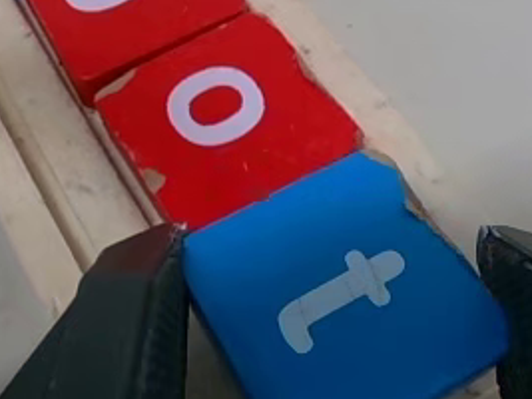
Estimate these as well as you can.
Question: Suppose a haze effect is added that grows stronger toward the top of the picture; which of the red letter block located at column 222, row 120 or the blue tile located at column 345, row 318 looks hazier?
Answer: the red letter block

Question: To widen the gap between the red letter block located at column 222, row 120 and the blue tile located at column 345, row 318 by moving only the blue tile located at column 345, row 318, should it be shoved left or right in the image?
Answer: right

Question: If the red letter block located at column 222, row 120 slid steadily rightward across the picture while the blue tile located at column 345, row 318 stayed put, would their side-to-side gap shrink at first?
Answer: yes

